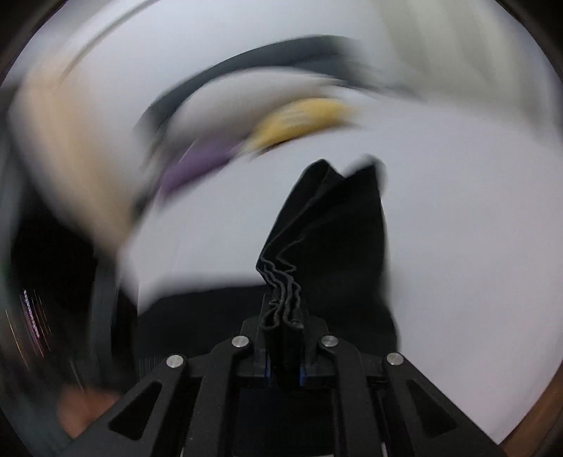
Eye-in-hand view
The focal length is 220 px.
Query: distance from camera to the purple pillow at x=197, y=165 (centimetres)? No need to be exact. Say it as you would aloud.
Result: eighty-eight centimetres
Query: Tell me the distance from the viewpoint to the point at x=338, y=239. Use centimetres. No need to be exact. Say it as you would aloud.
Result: fifteen centimetres
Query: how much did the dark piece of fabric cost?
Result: can't tell from the photo
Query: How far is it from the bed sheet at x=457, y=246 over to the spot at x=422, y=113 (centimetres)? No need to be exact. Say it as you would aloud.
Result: seventy-two centimetres
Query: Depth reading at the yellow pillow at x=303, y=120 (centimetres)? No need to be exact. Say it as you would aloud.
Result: seventy-two centimetres
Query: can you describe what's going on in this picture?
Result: a black gripper is holding up a piece of dark fabric in front of a bed with a white cover. there are a few pillows at the far end, and more dark cloth lies on the near part of the bed. the edges of the view are blurry, and part of a hand shows at the lower left.
